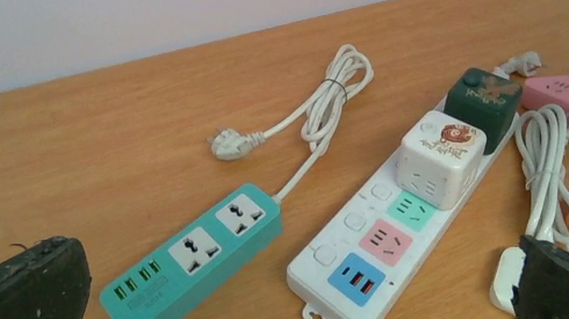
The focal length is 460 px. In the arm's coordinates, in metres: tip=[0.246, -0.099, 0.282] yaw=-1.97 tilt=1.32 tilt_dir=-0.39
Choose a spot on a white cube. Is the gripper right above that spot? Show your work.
White cube: at (445, 154)
Going straight down, the gripper lands: below the image
Offset right in the image ≈ 0.112 m
Offset up in the image ≈ 0.206 m
Image right, in the arm's axes = (cos(yaw), sin(yaw)) = (cos(-1.97), sin(-1.97)) = (-0.389, -0.921)
Image up, in the arm's axes = (-sin(yaw), cos(yaw)) = (0.921, -0.389)
Move = offset right · image right + offset up · image up = 0.112 · (-0.389, -0.921) + 0.206 · (0.921, -0.389) = (0.146, -0.183) m
Target = tip + move = (0.246, -0.099) + (0.146, -0.183) = (0.392, -0.282) m
Distance to move = √(0.146² + (-0.183)²) = 0.234 m
Lined up (within 0.02 m)? 0.234 ≥ 0.02, so no
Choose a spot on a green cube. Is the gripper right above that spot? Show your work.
Green cube: at (482, 99)
Going straight down, the gripper lands: below the image
Offset right in the image ≈ 0.161 m
Offset up in the image ≈ 0.274 m
Image right, in the arm's axes = (cos(yaw), sin(yaw)) = (cos(-1.97), sin(-1.97)) = (-0.389, -0.921)
Image up, in the arm's axes = (-sin(yaw), cos(yaw)) = (0.921, -0.389)
Move = offset right · image right + offset up · image up = 0.161 · (-0.389, -0.921) + 0.274 · (0.921, -0.389) = (0.190, -0.255) m
Target = tip + move = (0.246, -0.099) + (0.190, -0.255) = (0.436, -0.354) m
Distance to move = √(0.190² + (-0.255)²) = 0.318 m
Lined up (within 0.02 m)? 0.318 ≥ 0.02, so no
